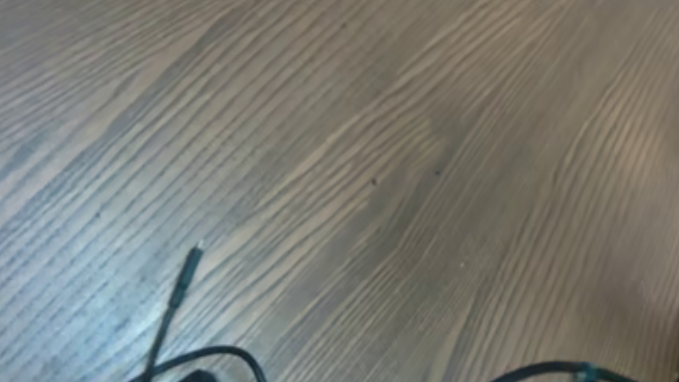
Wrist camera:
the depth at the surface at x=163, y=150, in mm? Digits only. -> 371
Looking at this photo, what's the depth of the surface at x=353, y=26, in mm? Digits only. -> 470
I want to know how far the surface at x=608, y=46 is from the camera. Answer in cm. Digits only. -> 60.0
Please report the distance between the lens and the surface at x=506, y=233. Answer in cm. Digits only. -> 44.9
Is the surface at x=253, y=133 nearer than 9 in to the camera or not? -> No
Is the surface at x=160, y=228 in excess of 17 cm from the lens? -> Yes
